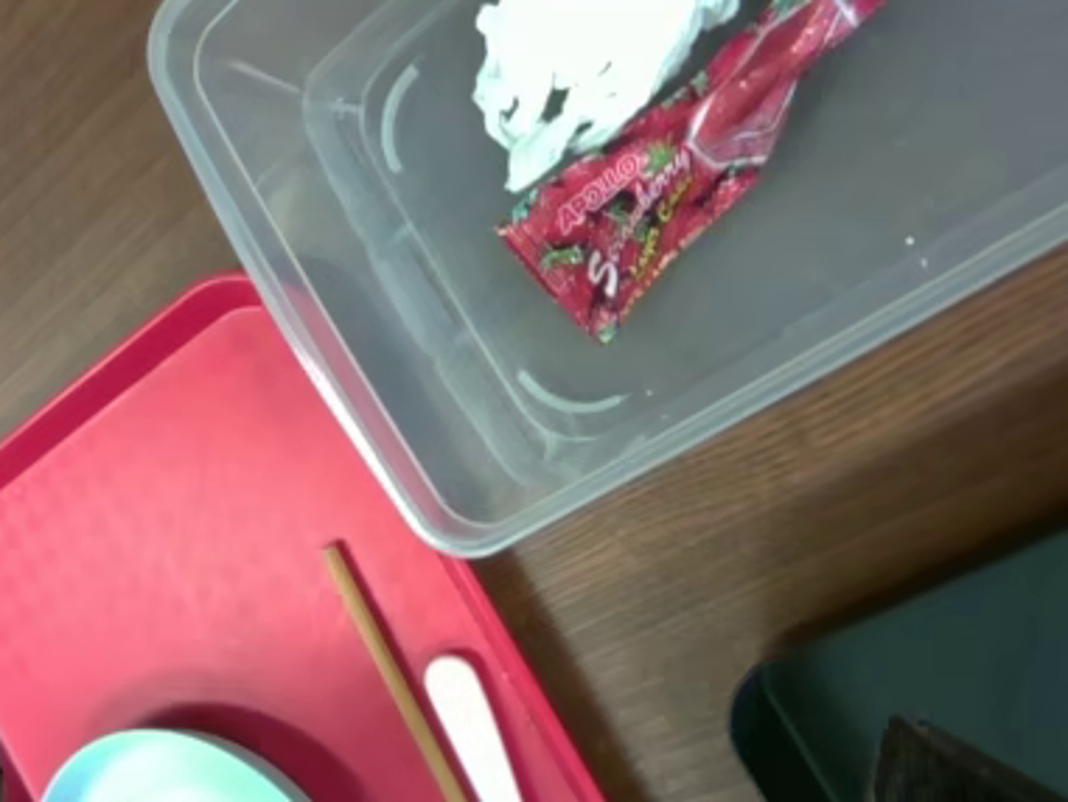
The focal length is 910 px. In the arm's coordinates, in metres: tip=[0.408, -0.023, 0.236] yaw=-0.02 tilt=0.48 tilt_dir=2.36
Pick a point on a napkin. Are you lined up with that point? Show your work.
Napkin: at (604, 23)
Spot straight below the gripper: (679, 457)
Error right in the picture ≈ -0.024 m
Error up in the picture ≈ 0.141 m
Picture right, in the arm's axes = (cos(yaw), sin(yaw)) = (cos(-0.02), sin(-0.02)) = (1.000, -0.020)
Picture up, in the arm's axes = (-sin(yaw), cos(yaw)) = (0.020, 1.000)
Move = error right × picture right + error up × picture up = -0.024 × (1.000, -0.020) + 0.141 × (0.020, 1.000) = (-0.021, 0.141) m
New position = tip + move = (0.408, -0.023) + (-0.021, 0.141) = (0.387, 0.118) m
Distance to move = √((-0.021)² + 0.141²) = 0.143 m
Lined up (within 0.02 m)? 0.143 ≥ 0.02, so no
